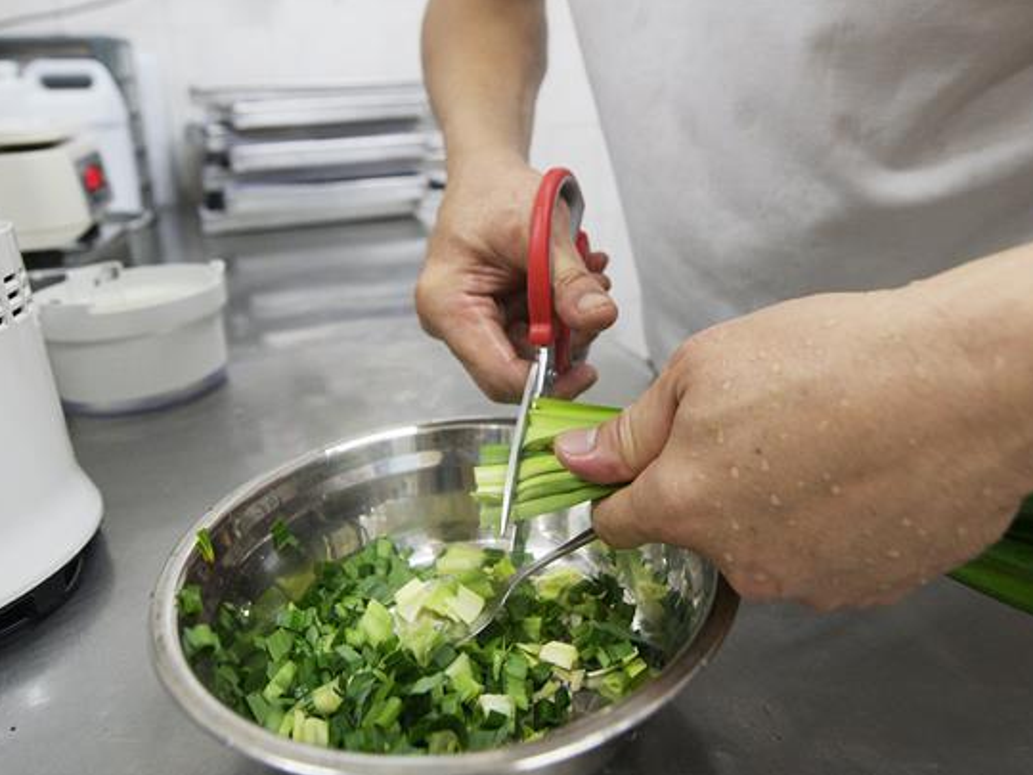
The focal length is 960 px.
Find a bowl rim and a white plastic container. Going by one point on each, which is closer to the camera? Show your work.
Bowl rim: at (396, 766), depth ≈ 35.0 cm
White plastic container: at (134, 335), depth ≈ 75.4 cm
Compare the depths: 35.0 < 75.4
Closer to the camera: bowl rim
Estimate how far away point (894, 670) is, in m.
0.481
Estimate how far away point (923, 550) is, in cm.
37.6
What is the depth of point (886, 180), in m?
0.640
